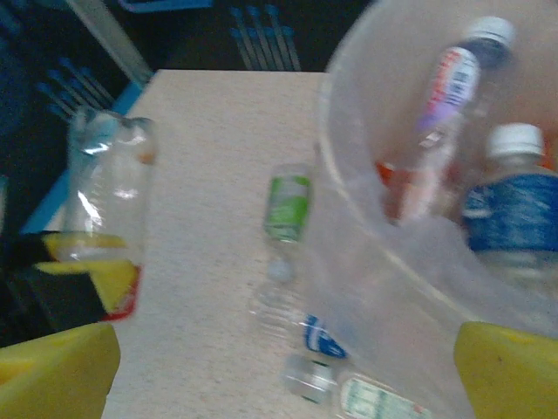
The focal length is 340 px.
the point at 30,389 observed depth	6.3 cm
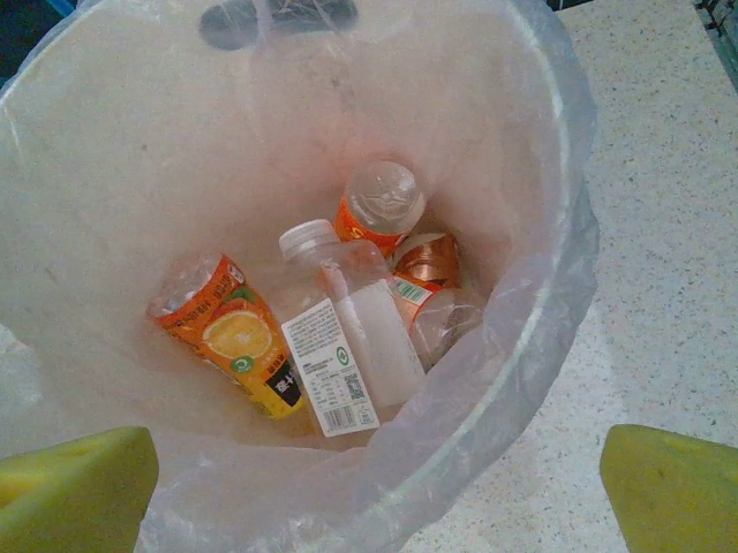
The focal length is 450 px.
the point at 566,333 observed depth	11.9 cm
